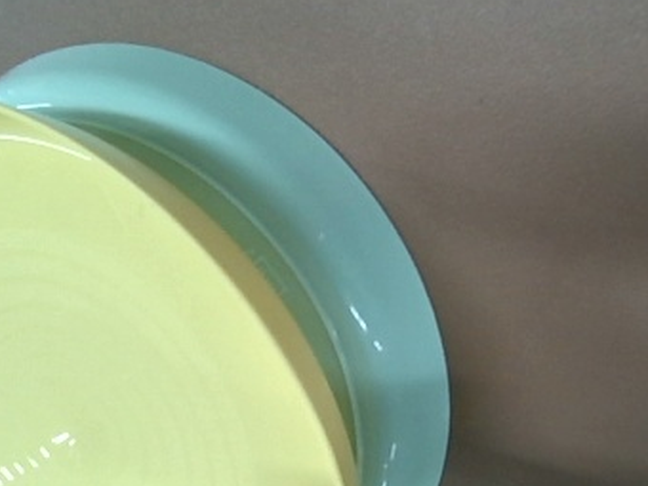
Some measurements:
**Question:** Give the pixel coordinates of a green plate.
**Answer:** (366, 303)

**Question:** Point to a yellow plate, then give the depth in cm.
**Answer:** (44, 397), 19 cm

